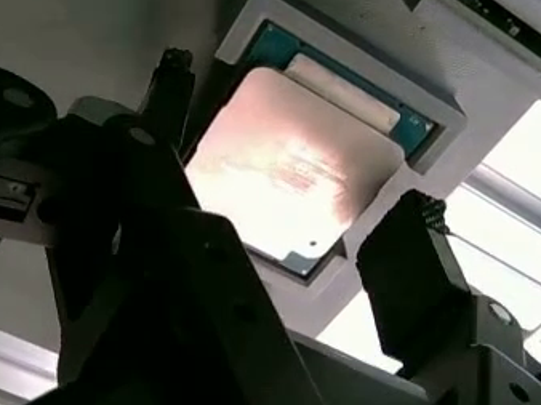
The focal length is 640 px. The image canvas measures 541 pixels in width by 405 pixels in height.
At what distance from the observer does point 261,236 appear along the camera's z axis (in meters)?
0.16

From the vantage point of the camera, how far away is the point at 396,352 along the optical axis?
0.423 ft

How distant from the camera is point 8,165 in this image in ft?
0.31

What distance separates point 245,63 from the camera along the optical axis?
5.46 inches

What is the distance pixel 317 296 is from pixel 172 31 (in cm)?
8.9

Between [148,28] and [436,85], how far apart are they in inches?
2.72

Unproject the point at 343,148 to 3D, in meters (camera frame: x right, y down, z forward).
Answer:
(0.017, -0.013, 0.148)

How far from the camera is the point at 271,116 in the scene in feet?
0.47

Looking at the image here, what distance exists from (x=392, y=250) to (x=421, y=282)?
13 mm

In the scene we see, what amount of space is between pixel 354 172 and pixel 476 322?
0.163ft

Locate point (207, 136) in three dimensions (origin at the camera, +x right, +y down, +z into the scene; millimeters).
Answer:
(-15, -15, 145)

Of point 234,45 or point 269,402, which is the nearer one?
point 269,402

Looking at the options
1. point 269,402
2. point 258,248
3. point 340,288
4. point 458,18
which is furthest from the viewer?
point 340,288

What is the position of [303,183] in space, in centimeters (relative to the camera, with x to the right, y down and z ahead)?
(0.8, -0.5, 15.2)

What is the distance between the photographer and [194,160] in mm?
149

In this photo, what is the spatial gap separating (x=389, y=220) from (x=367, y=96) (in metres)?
0.03

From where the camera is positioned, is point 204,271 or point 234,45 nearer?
point 204,271

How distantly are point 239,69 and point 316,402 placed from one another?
0.09 m

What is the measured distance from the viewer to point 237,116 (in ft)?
0.47

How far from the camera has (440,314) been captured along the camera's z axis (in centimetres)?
12.5

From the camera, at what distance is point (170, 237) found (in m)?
0.09

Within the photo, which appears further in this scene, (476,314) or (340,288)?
(340,288)

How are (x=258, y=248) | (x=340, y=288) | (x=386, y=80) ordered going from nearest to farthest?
(x=386, y=80)
(x=258, y=248)
(x=340, y=288)
